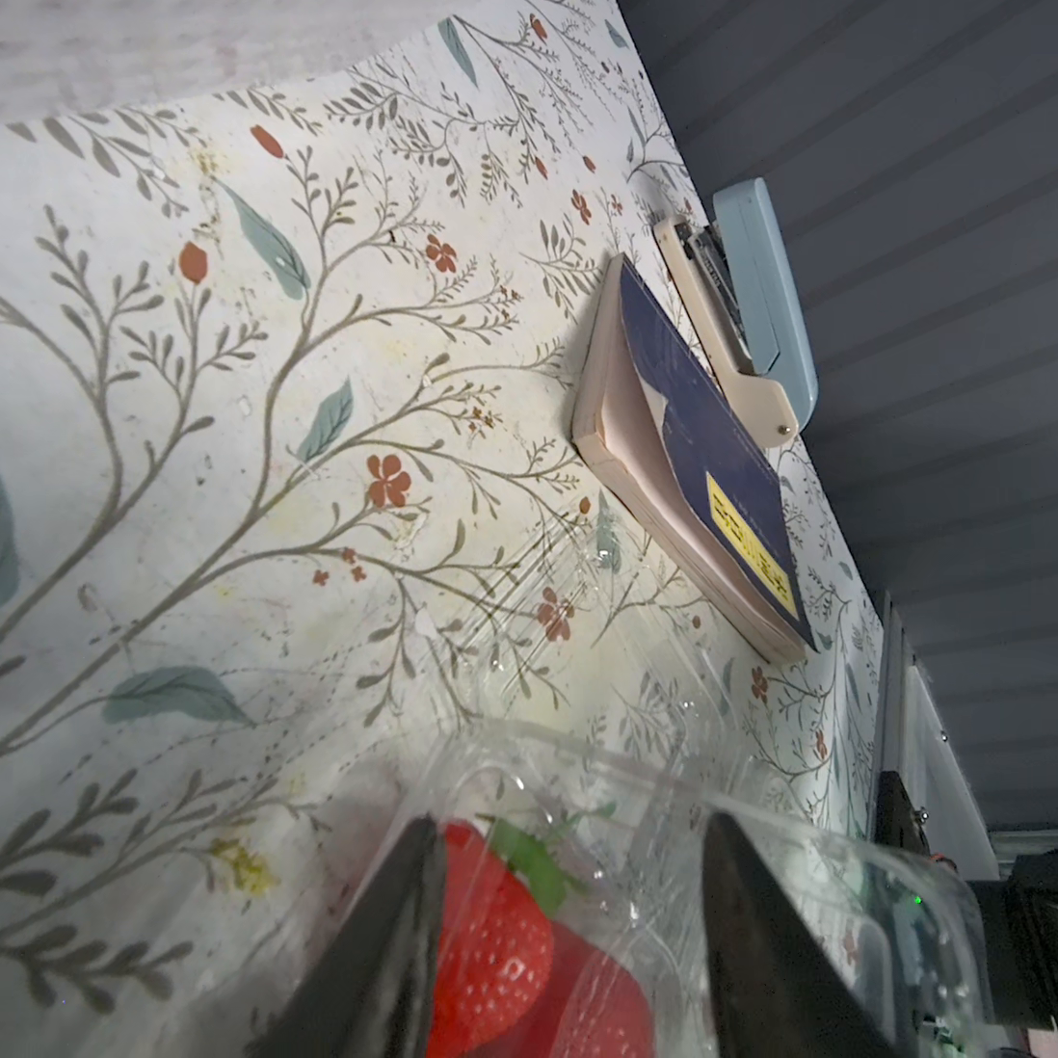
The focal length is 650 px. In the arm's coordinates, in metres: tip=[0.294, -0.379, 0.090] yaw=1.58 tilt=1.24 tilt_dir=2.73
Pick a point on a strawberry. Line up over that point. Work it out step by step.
Strawberry: at (494, 927)
Where the gripper would land: (299, 871)
Offset right in the picture ≈ 0.025 m
Offset up in the picture ≈ -0.009 m
Picture right, in the arm's axes = (cos(yaw), sin(yaw)) = (cos(1.58), sin(1.58)) = (-0.009, 1.000)
Picture up, in the arm's axes = (-sin(yaw), cos(yaw)) = (-1.000, -0.009)
Move = offset right * picture right + offset up * picture up = 0.025 * (-0.009, 1.000) + (-0.009) * (-1.000, -0.009) = (0.009, 0.025) m
New position = tip + move = (0.294, -0.379) + (0.009, 0.025) = (0.303, -0.354) m
Length of the move = sqrt(0.009^2 + 0.025^2) = 0.027 m
Lined up before the move (within 0.02 m)? 0.027 >= 0.02, so no
